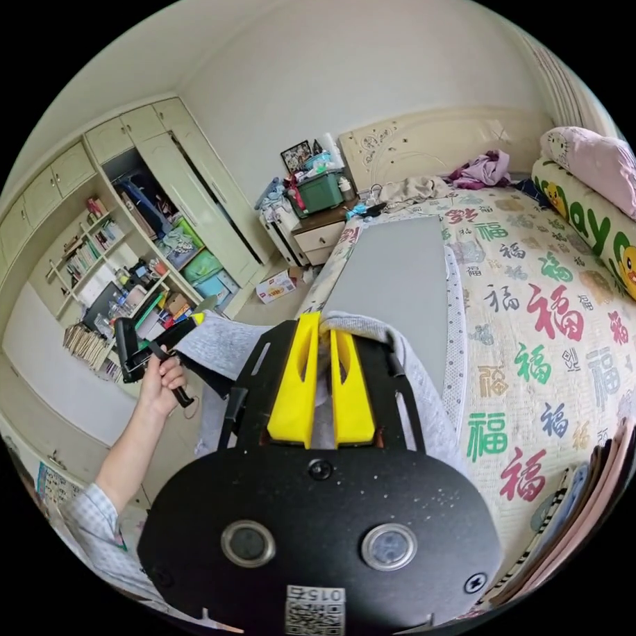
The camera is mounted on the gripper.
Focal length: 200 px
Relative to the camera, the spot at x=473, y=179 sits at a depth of 100 centimetres.
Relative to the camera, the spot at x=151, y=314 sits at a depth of 191 centimetres.
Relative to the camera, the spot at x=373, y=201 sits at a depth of 141 centimetres.
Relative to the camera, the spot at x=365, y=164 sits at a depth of 154 centimetres.
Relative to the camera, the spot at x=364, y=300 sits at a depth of 77 centimetres.
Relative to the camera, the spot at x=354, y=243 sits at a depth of 118 centimetres.
